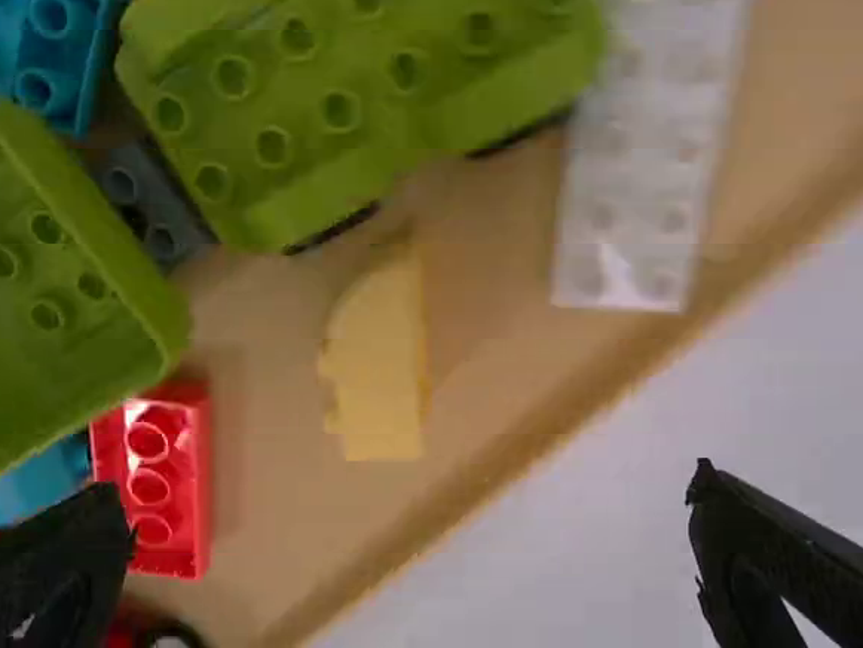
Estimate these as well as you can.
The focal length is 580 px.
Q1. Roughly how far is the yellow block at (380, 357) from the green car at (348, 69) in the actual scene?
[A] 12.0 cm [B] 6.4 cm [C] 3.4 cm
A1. B

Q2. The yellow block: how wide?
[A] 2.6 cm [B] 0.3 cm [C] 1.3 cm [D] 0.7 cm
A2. A

